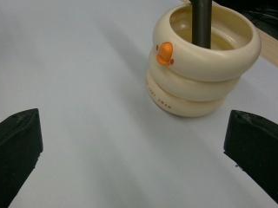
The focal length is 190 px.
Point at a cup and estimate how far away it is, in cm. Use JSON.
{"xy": [198, 65], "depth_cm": 16.3}
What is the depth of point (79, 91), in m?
0.260
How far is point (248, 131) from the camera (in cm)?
7.5
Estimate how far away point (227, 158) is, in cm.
20.4
